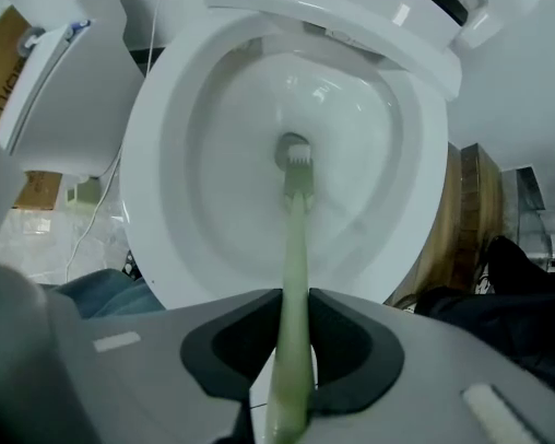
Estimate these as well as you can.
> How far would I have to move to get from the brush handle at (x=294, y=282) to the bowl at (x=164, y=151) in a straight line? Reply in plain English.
roughly 0.15 m
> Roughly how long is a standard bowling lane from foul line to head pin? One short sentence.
It's about 18.3 metres (60 feet) long.
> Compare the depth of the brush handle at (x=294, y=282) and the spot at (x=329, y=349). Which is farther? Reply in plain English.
The brush handle at (x=294, y=282) is more distant.
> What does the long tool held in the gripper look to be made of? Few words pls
Pale green plastic
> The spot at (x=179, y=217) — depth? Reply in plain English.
It's 0.14 m away.
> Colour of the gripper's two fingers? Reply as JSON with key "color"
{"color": "black"}
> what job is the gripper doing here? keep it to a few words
Scrubbing a toilet bowl
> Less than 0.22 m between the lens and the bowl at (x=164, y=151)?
Yes
